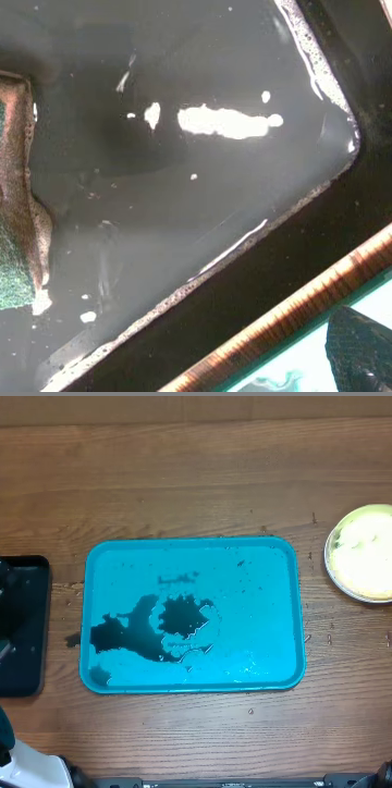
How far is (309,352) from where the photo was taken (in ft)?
0.77

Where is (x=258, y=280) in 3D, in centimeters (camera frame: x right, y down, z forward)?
(2.9, 4.0, 17.2)

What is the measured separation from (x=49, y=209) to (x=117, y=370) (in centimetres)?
9.3

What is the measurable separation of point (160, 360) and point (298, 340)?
9.3 cm

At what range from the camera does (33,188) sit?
0.15 metres

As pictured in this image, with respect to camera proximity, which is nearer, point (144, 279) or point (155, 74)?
point (155, 74)

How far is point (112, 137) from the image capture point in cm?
14.9

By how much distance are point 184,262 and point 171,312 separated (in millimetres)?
29

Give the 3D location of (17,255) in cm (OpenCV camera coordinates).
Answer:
(-7.1, 2.4, 13.3)

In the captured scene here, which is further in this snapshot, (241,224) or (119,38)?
(241,224)

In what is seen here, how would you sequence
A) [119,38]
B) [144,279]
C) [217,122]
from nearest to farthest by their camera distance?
[119,38]
[217,122]
[144,279]

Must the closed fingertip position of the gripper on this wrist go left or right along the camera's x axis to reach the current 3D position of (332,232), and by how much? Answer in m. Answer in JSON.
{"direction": "right", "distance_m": 0.073}

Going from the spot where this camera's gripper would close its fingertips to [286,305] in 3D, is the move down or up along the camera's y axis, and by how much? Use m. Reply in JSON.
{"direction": "down", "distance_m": 0.031}

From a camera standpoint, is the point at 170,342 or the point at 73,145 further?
the point at 170,342

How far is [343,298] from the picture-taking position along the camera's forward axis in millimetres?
223

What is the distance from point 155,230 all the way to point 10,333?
95 mm

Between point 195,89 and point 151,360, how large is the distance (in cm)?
13.0

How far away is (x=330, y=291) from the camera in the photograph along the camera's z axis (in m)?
0.22

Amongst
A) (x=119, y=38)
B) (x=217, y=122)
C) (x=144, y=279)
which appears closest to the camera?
(x=119, y=38)

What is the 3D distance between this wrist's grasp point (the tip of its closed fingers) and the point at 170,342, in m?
0.09

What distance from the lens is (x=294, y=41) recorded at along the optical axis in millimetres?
153

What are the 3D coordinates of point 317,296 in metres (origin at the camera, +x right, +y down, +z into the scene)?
(0.072, 0.060, 0.221)

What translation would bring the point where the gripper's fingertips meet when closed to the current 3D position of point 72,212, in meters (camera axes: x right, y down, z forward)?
(-0.045, -0.026, 0.063)

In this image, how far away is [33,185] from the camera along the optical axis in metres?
0.15

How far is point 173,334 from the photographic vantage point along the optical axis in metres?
0.18

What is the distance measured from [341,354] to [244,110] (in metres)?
0.10

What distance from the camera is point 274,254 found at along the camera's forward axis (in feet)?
0.58
